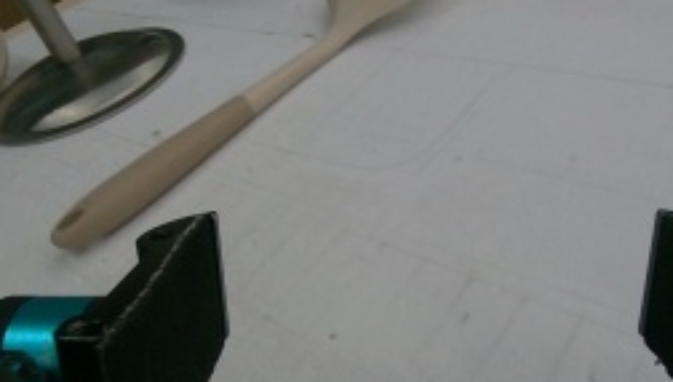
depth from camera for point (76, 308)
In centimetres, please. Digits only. 7.8
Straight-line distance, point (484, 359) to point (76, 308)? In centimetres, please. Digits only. 12.9
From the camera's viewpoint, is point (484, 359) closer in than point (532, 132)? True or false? True
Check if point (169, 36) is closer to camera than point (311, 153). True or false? False
